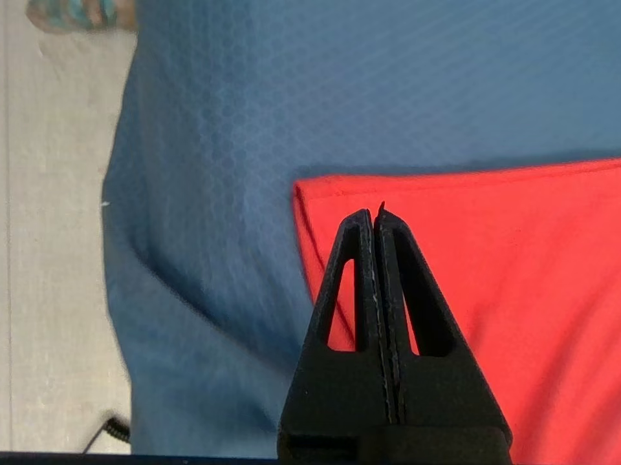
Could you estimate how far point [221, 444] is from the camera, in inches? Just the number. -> 8.8
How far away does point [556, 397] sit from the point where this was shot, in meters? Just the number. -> 0.252
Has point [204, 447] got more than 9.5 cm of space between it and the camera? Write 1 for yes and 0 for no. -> 1
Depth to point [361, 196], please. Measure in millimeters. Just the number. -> 233
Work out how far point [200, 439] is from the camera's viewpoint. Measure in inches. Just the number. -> 8.9
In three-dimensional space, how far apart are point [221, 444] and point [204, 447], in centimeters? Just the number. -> 1.0
